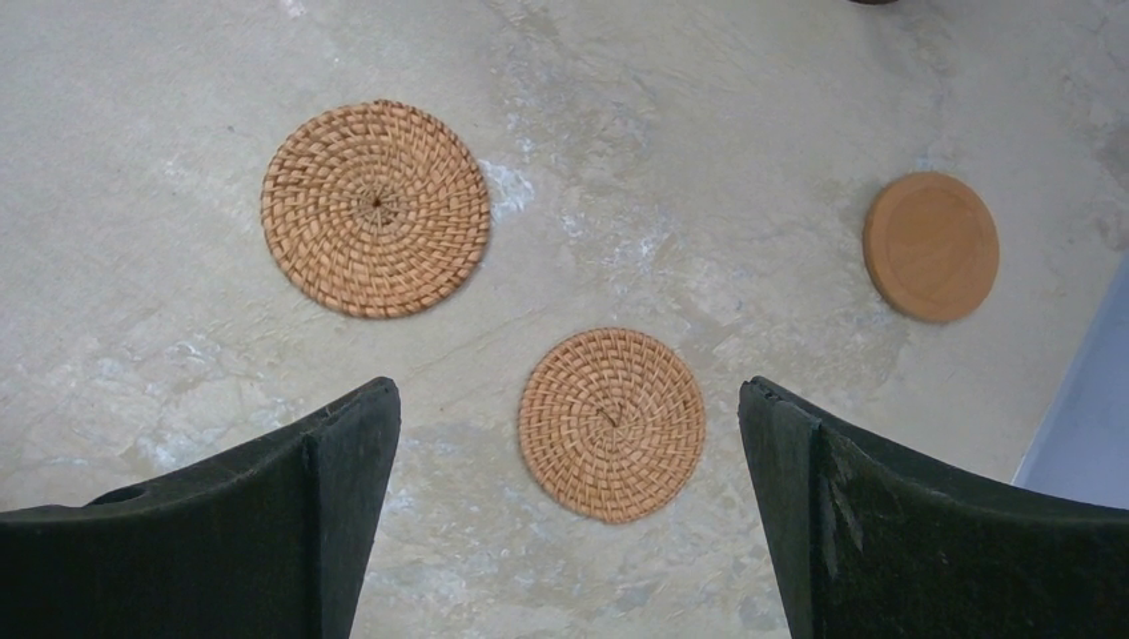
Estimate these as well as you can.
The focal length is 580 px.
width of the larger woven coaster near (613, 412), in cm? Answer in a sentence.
The real width of the larger woven coaster near (613, 412) is roughly 9.7 cm.
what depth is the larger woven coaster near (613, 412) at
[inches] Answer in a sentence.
Relative to the camera, the larger woven coaster near (613, 412) sits at a depth of 11.7 in.
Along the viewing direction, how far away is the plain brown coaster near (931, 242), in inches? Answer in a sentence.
The plain brown coaster near (931, 242) is at a depth of 13.3 in.
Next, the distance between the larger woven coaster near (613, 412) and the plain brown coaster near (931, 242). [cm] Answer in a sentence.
The larger woven coaster near (613, 412) and the plain brown coaster near (931, 242) sit about 21.7 cm from each other.
